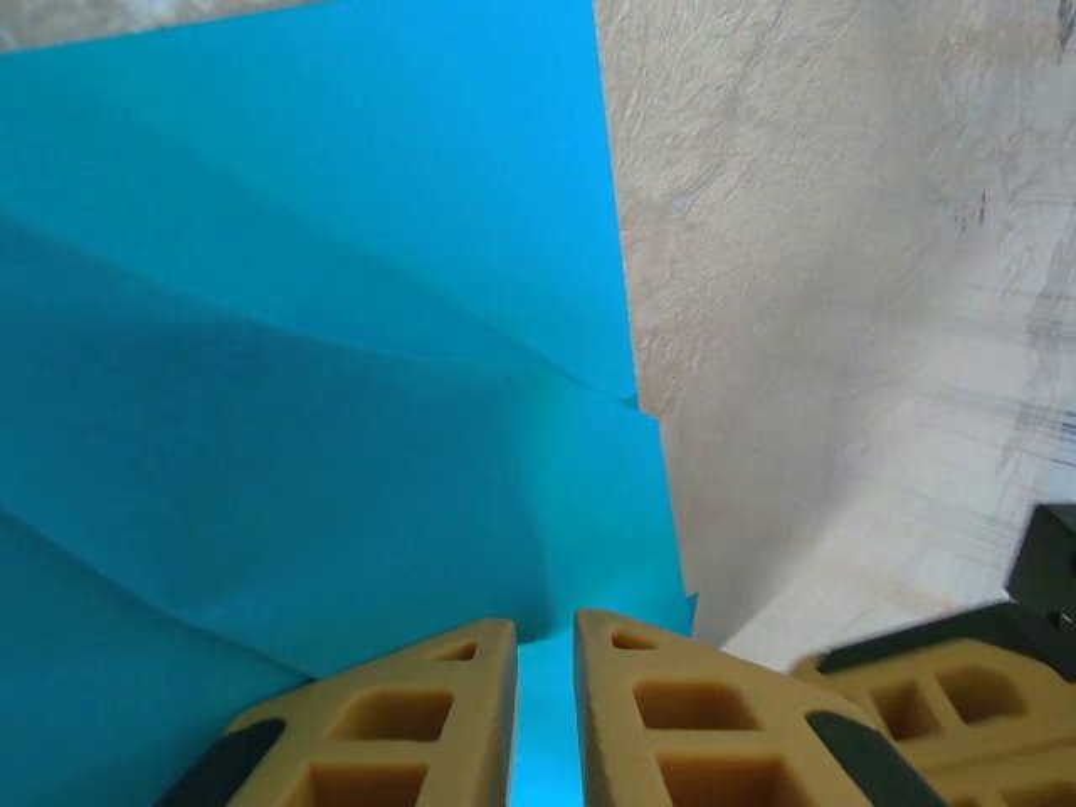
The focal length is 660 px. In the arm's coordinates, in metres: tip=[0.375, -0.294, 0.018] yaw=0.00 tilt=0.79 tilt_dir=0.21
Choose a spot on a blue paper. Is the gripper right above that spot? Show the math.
Blue paper: at (323, 427)
Spot straight below the gripper: (523, 629)
Offset right in the image ~ -0.028 m
Offset up in the image ~ 0.038 m
Image right, in the arm's axes = (cos(yaw), sin(yaw)) = (cos(0.00), sin(0.00)) = (1.000, 0.000)
Image up, in the arm's axes = (-sin(yaw), cos(yaw)) = (0.000, 1.000)
Move = offset right * image right + offset up * image up = -0.028 * (1.000, 0.000) + 0.038 * (0.000, 1.000) = (-0.028, 0.038) m
Goal = tip + move = (0.375, -0.294) + (-0.028, 0.038) = (0.347, -0.256) m
Length of the move = sqrt((-0.028)**2 + 0.038**2) = 0.047 m
Lined up (within 0.02 m)? 0.047 >= 0.02, so no
